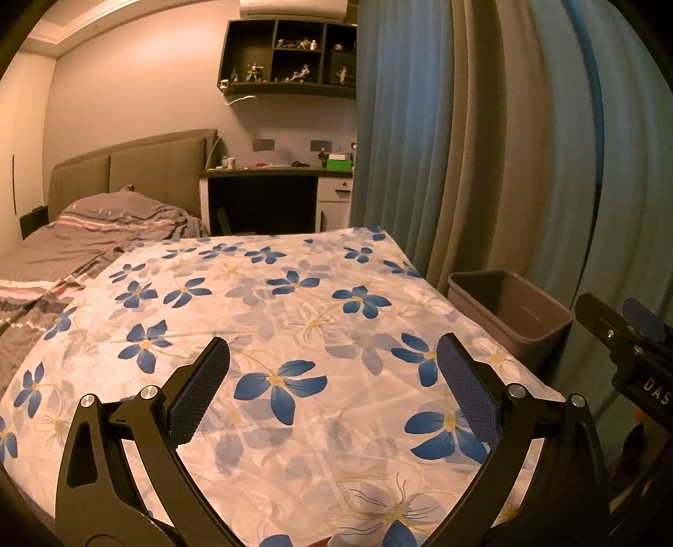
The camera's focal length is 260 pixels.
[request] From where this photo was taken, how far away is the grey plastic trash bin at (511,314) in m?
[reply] 0.50 m.
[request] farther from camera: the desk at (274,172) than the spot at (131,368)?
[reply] Yes.
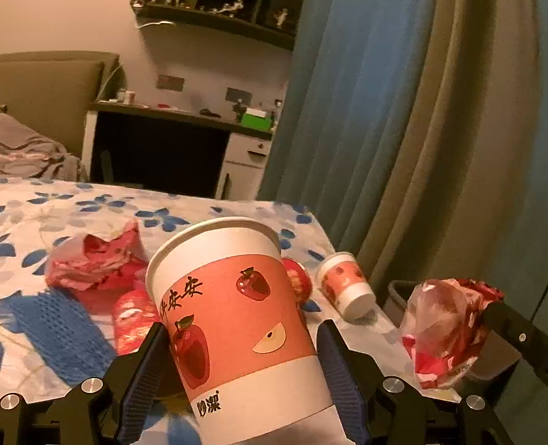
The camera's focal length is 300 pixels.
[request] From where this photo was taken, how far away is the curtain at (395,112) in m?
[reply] 0.66 m.
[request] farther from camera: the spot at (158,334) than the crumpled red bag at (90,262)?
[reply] No.
